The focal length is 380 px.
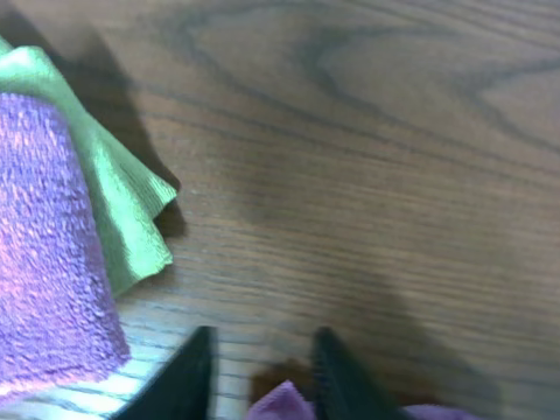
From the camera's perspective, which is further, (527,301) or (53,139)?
(527,301)

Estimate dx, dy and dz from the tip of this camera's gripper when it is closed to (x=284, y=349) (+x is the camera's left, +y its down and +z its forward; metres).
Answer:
(-0.008, 0.049, 0.132)

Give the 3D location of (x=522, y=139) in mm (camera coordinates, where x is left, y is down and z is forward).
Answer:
(-165, -48, 265)

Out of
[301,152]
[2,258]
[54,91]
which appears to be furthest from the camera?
[301,152]

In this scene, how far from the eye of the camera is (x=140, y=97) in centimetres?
22.7

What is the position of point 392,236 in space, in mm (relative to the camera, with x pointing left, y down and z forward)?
(-71, 17, 244)

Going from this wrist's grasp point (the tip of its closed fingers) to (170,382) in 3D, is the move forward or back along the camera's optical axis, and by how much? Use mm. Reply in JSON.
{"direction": "back", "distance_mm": 23}

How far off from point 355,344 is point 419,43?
0.663 ft

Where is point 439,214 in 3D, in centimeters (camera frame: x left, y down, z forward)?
(-10.3, 0.3, 25.1)

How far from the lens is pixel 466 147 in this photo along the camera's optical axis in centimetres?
25.8

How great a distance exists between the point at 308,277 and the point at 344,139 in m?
0.090

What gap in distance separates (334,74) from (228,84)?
0.228 ft

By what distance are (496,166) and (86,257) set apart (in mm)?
254

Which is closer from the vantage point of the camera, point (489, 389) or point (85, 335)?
point (85, 335)

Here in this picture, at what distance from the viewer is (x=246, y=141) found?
0.235m

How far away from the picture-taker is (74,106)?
6.80 inches

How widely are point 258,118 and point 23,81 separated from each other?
0.413 feet

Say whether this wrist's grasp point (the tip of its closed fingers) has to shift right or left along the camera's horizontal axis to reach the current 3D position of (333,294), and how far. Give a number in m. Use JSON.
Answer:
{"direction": "right", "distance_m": 0.038}

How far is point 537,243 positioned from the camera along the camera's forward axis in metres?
0.260

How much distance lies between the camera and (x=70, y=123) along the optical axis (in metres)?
0.169

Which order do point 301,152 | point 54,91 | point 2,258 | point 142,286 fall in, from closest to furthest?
point 2,258 < point 54,91 < point 142,286 < point 301,152

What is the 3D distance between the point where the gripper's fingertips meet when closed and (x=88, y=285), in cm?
9.1

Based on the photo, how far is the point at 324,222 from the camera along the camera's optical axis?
0.238 metres

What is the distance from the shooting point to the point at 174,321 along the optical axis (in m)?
0.218

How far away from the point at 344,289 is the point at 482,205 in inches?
4.30

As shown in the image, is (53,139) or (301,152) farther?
(301,152)

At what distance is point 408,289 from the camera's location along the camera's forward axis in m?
0.243
